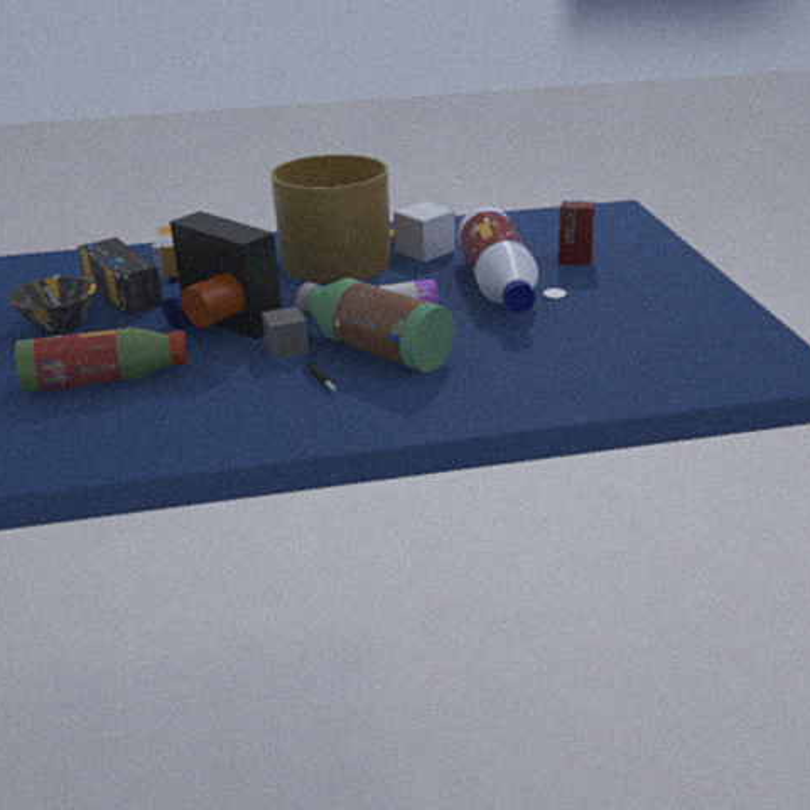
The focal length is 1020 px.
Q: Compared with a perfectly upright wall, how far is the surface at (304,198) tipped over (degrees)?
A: 0 degrees.
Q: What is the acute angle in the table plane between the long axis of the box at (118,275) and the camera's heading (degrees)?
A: 33 degrees.
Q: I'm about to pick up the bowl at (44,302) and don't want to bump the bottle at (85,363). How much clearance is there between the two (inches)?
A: 2.7 inches.
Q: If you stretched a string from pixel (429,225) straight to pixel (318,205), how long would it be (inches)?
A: 5.4 inches.
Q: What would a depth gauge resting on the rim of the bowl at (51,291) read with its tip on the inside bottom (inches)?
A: 1.4 inches.
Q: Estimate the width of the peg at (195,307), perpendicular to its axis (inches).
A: 1.6 inches.
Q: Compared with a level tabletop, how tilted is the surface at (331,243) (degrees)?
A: 88 degrees.
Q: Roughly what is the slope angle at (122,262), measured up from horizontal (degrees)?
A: 0 degrees.
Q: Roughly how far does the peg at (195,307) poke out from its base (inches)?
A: 1.7 inches.
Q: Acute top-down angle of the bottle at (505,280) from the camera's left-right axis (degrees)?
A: 84 degrees.
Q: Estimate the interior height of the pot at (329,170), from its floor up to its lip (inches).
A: 3.9 inches.
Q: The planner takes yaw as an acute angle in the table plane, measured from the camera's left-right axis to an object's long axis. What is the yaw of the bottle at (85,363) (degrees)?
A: 12 degrees.
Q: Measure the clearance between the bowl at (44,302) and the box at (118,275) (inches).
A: 0.7 inches.
